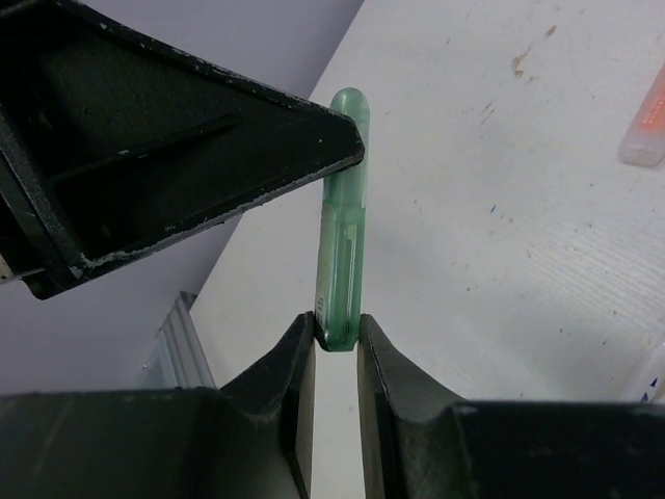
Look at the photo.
Is the spot at [40, 284] further away from the camera than the spot at [609, 77]?
Nope
Let me know the depth of the spot at [241, 48]. Roughly is fine.
54 centimeters
what is the distance from camera to the spot at [5, 310] minus the distance to the spot at [346, 203]
Roughly is fine.
42 centimeters
Please compare the spot at [477, 214] and the spot at [248, 393] and say which is nearer to the camera.
The spot at [248, 393]
How far do you reckon the spot at [241, 48] is from the spot at [346, 203]? Roughly is fine.
50 centimeters
